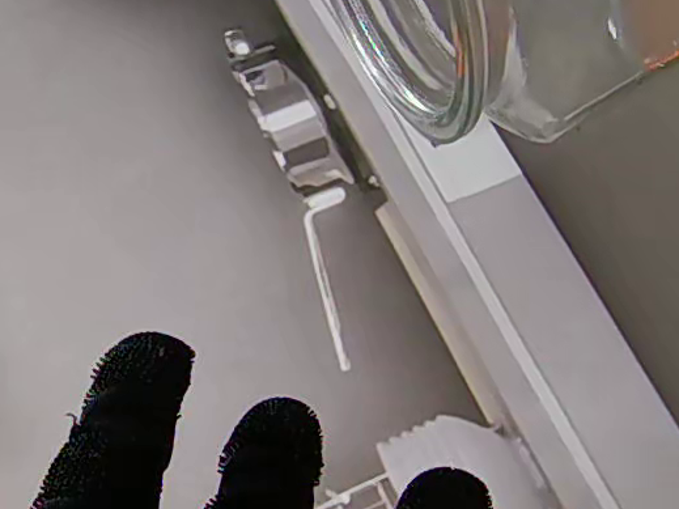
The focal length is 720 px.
Query: Point (233,1) and point (66,427): which is further from the camera?
Result: point (233,1)
Query: Please identify which of point (649,450) and point (482,81) is nearest the camera.
Result: point (482,81)
Query: Can you tell how far point (110,285) is from the camera in m? Leave out the unit.
Result: 0.461
Query: What depth would a depth sensor at the camera report for point (421,438) in m? Leave out the unit.
Result: 0.461
